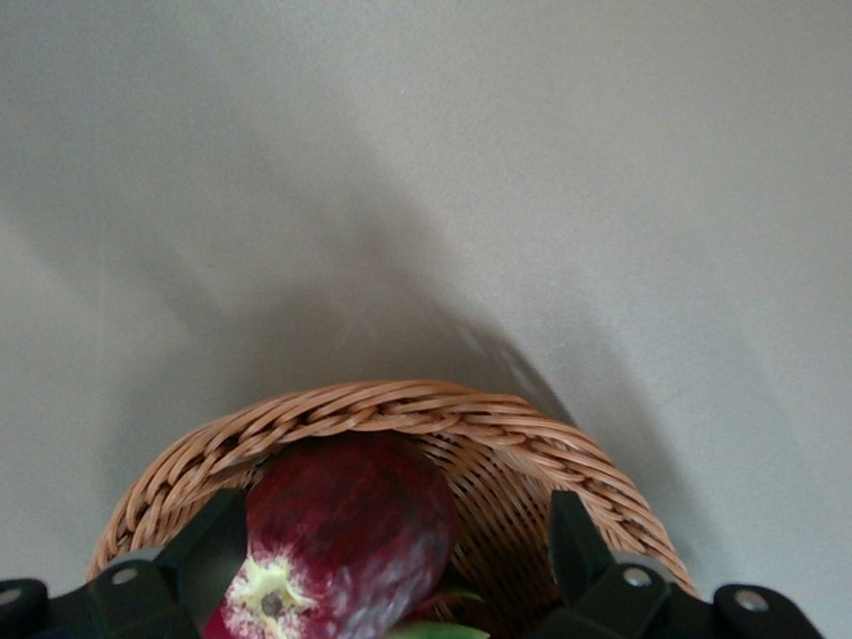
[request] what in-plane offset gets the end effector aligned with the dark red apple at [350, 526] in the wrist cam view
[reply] Left by 1.7 cm, down by 0.7 cm.
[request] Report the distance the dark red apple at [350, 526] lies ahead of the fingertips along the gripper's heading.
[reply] 1.0 cm.
